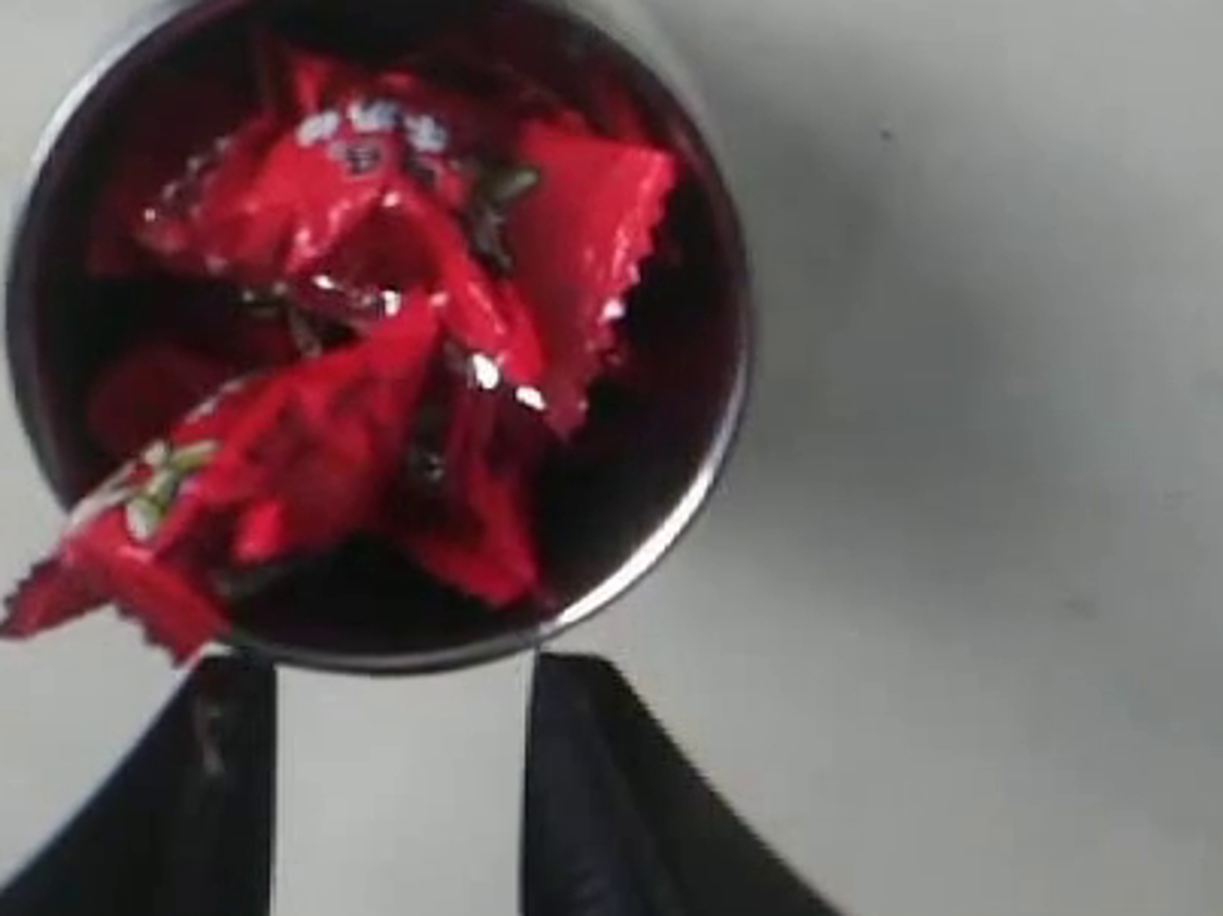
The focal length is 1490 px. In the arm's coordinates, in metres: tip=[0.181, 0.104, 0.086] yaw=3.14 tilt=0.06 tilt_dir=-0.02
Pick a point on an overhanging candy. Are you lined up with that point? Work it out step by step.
Overhanging candy: pixel (132, 565)
Spot straight below the gripper: (414, 669)
Gap right in the picture ~ -0.023 m
Gap up in the picture ~ 0.016 m
Picture right, in the arm's axes = (cos(yaw), sin(yaw)) = (cos(3.14), sin(3.14)) = (-1.000, 0.002)
Picture up, in the arm's axes = (-sin(yaw), cos(yaw)) = (-0.002, -1.000)
Move = gap right * picture right + gap up * picture up = -0.023 * (-1.000, 0.002) + 0.016 * (-0.002, -1.000) = (0.023, -0.016) m
New position = tip + move = (0.181, 0.104) + (0.023, -0.016) = (0.204, 0.088) m
Length of the move = sqrt(0.023**2 + (-0.016)**2) = 0.028 m
Lined up (within 0.02 m)? 0.028 >= 0.02, so no
